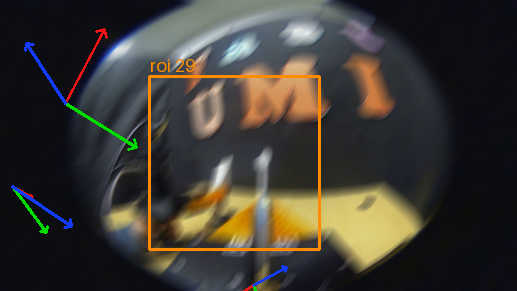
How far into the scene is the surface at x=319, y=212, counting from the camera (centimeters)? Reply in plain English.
Maybe 36.9 centimetres.
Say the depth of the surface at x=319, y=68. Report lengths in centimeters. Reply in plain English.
Around 40.4 centimetres.
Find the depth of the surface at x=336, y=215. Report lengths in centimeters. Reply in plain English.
Roughly 32.2 centimetres.
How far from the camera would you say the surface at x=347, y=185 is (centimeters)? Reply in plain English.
Somewhere near 45.0 centimetres.
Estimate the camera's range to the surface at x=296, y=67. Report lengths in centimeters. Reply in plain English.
That's 44.4 centimetres.
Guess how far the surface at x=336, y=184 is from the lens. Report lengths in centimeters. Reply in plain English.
47.3 centimetres.
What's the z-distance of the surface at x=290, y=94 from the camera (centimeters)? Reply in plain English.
I'd estimate 48.1 centimetres.
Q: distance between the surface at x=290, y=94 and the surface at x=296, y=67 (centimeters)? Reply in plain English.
Estimated: 15.7 centimetres.
